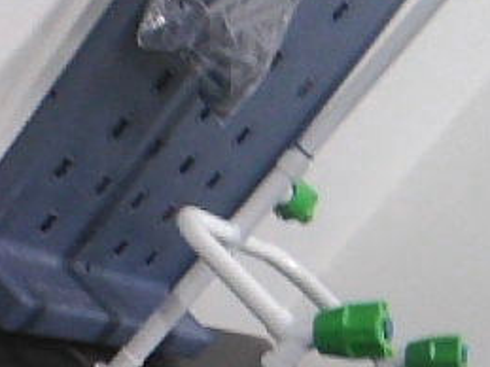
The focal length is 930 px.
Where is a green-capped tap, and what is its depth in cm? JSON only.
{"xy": [352, 332], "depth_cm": 64.5}
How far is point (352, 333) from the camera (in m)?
0.645
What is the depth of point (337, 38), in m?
0.975
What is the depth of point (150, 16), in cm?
68.5
